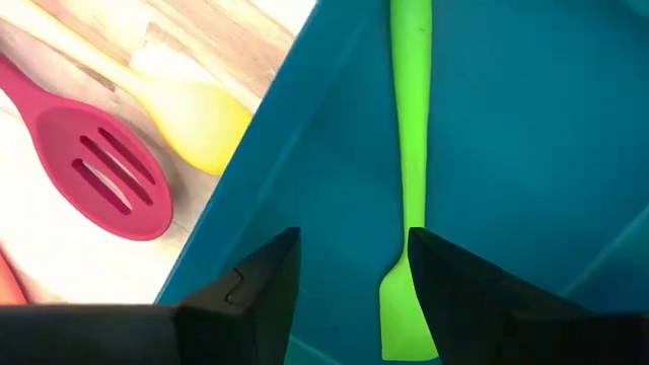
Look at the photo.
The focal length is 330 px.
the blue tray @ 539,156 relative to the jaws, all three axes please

92 mm to the right; 13 mm up; 55 mm forward

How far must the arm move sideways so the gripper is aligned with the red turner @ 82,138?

136 mm to the left

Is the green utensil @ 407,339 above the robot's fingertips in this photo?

no

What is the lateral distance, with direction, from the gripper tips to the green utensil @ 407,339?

35 mm to the right

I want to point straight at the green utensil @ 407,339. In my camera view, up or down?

down

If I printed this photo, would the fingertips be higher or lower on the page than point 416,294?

higher

